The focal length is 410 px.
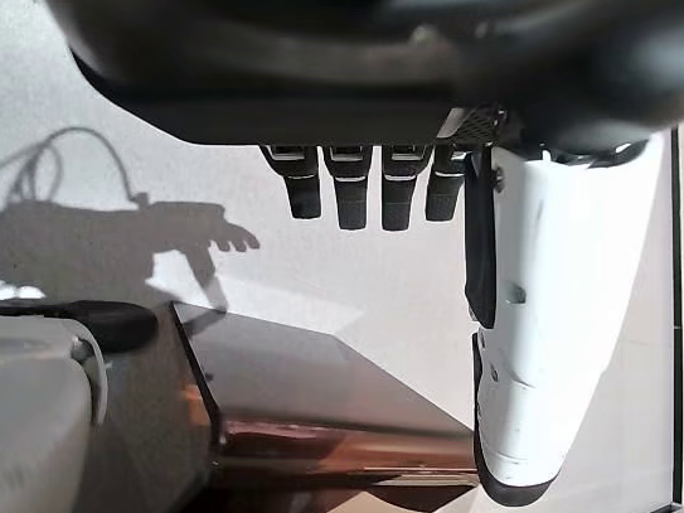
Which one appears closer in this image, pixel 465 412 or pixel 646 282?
pixel 465 412

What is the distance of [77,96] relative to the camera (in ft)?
1.530

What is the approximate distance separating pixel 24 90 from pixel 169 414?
1.214ft

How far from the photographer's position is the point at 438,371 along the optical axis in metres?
0.655

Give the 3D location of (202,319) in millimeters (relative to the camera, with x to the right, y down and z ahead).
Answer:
(-147, 67, 448)

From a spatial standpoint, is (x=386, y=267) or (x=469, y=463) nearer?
(x=469, y=463)

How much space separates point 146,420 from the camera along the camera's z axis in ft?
1.532

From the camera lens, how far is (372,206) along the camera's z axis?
0.617 metres

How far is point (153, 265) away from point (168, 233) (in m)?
0.040

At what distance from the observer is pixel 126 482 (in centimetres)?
45.6

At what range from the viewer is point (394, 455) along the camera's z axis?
275mm

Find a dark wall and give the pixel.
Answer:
(290, 398)

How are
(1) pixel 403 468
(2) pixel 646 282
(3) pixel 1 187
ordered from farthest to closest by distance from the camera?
(2) pixel 646 282 > (3) pixel 1 187 > (1) pixel 403 468

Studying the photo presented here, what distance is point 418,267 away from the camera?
64.8 centimetres

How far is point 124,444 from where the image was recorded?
0.457 meters

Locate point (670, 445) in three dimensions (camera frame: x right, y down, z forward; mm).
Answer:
(864, 498, 1002)

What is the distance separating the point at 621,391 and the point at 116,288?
3.391ft

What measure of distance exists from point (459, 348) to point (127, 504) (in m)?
0.490
